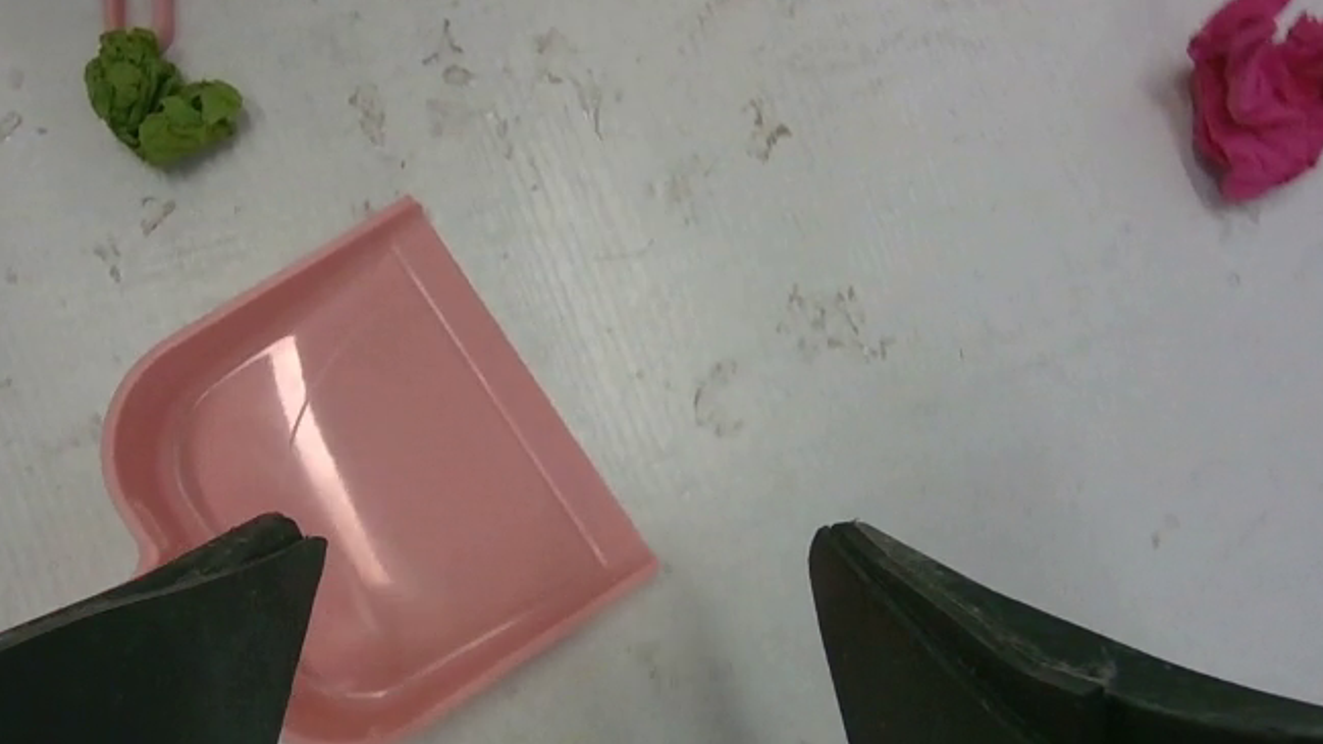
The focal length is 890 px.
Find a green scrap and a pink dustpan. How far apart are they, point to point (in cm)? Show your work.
Green scrap: at (172, 119), depth ≈ 27.9 cm
Pink dustpan: at (339, 404), depth ≈ 29.1 cm
Gap in the image plane ≈ 10.3 cm
Depth gap = 29.1 − 27.9 = 1.2 cm
Distance = √(gap in the image plane² + depth gap²) = √(10.3² + 1.2²) = 10.4 cm
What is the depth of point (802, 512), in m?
0.290
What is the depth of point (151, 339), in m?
0.292
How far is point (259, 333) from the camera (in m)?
0.292
